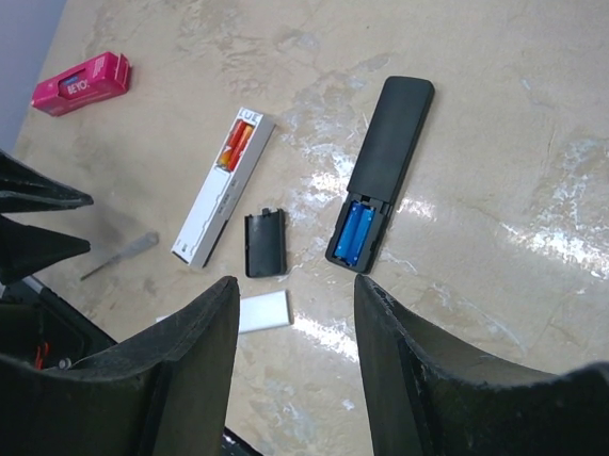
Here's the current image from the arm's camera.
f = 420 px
Q: Which object lies further away from the lens, the point at (140, 33) or the point at (185, 300)? Format: JSON
A: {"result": "point at (140, 33)"}
Q: Is the point at (384, 33) more than 8 inches from where the picture was taken? Format: JSON
A: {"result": true}
Q: Estimate, in the real 3D scene, the distance from the point at (489, 242) to the point at (140, 33). In inches, please. Format: JSON
A: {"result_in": 19.1}
Q: How far do you reckon the point at (238, 221) is from the point at (331, 248) (inches)? Format: JSON
A: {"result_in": 4.2}
Q: What depth would a depth sensor at the camera report for the point at (331, 248) (inches)? Format: JSON
A: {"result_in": 12.6}
Q: The point at (489, 242) and the point at (238, 221): which is further from the camera? Format: JSON
A: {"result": "point at (238, 221)"}
Q: Estimate how far from the lens the point at (533, 99) is. In inches, please. Format: JSON
A: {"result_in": 11.0}
